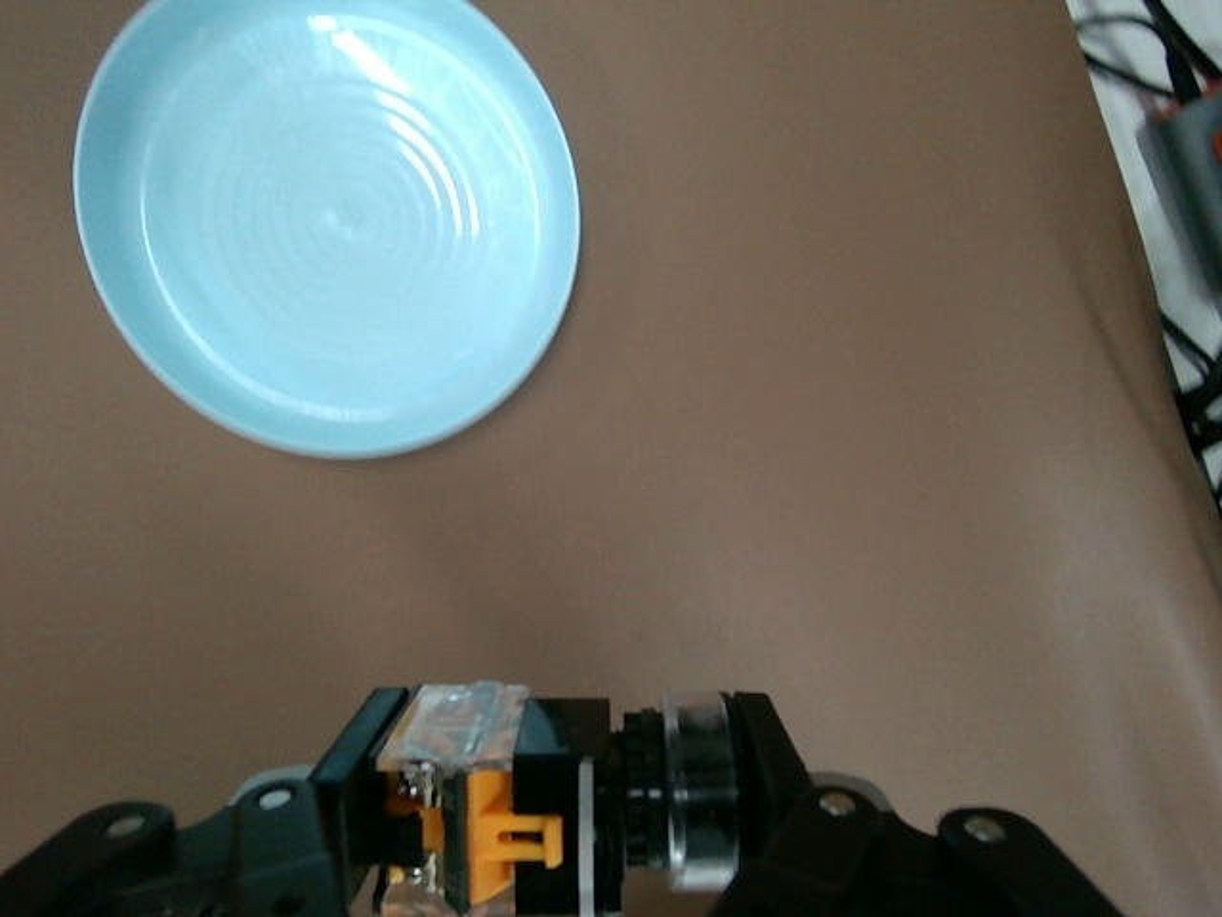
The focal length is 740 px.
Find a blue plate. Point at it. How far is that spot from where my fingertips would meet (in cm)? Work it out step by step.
Where the fingertips would meet: pixel (570, 746), depth ≈ 16.4 cm
Blue plate: pixel (327, 220), depth ≈ 29.5 cm
Ahead = object depth - fingertip depth = 29.5 - 16.4 = 13.1 cm
Right of the fingertips ≈ -10.6 cm
Down from the fingertips ≈ -16.1 cm
Distance = √(ahead² + right² + down²) = √(13.1² + (-10.6)² + (-16.1)²) = 23.3 cm
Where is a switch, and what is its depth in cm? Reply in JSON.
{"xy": [520, 812], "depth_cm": 12.7}
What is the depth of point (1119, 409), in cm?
36.9
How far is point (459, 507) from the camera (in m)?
0.329
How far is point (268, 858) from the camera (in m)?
0.092
